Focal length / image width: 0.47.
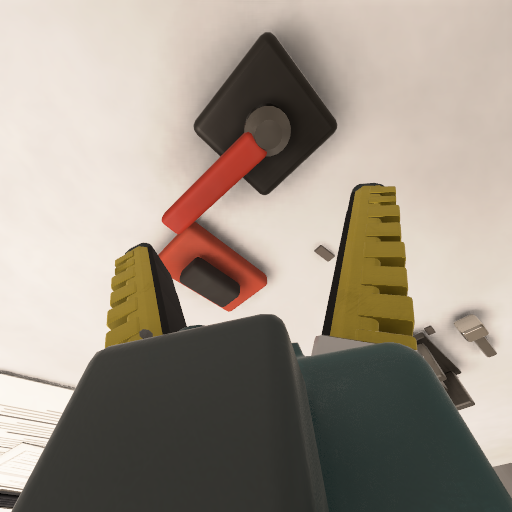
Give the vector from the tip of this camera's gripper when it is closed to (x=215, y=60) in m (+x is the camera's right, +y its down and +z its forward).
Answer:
(-0.024, -0.114, 0.021)

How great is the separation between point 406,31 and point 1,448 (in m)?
0.904

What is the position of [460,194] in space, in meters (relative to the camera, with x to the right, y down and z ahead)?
(0.181, -0.054, 0.226)

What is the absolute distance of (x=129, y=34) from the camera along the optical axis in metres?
0.155

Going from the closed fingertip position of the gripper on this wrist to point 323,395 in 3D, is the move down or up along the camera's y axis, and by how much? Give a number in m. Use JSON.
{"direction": "down", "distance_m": 0.036}

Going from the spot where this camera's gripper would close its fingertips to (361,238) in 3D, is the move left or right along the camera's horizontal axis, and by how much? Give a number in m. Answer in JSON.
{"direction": "right", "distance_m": 0.040}

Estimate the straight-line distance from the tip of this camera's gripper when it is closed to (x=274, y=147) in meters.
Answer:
0.056

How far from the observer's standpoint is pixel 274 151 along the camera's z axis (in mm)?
157

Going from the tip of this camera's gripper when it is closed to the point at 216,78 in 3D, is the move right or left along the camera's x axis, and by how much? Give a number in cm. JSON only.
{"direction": "left", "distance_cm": 2.4}

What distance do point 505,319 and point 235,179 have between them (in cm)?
40.5

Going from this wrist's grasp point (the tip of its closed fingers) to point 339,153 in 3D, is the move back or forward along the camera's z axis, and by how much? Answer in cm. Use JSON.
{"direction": "forward", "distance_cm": 5.9}

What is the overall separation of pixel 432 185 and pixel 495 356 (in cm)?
34.8

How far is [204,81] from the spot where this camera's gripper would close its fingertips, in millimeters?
114

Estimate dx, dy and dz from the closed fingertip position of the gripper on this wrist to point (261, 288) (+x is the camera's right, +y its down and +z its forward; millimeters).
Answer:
(8, 44, 122)

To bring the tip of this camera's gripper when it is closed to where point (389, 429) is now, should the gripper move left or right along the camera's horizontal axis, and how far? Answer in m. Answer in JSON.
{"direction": "right", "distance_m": 0.023}

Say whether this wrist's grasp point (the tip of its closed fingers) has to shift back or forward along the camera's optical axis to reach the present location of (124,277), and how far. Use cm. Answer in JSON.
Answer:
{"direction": "back", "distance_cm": 2.6}

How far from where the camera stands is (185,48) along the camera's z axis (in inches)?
6.28

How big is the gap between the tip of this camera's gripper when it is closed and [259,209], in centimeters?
9.1

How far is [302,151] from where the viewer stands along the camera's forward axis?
171 mm

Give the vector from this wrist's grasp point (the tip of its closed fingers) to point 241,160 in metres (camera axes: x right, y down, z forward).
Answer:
(-0.007, -0.048, 0.014)
